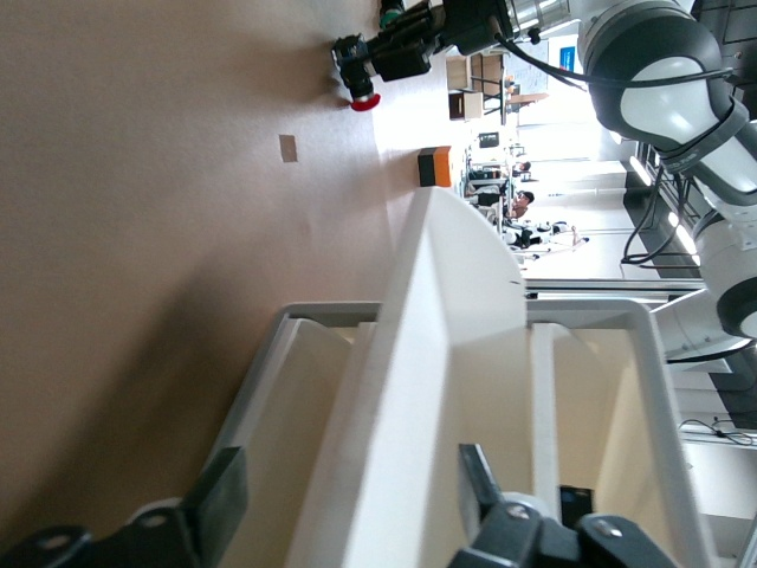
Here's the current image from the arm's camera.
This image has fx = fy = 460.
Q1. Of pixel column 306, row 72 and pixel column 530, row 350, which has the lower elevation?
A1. pixel column 306, row 72

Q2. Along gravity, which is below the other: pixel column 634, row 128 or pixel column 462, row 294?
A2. pixel column 462, row 294

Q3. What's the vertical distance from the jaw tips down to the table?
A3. 5.7 in

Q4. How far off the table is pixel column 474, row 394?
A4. 6.8 in

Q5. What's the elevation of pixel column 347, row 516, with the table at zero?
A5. 5.7 in

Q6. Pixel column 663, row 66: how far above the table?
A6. 12.7 in

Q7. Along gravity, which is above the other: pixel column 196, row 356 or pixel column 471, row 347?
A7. pixel column 471, row 347

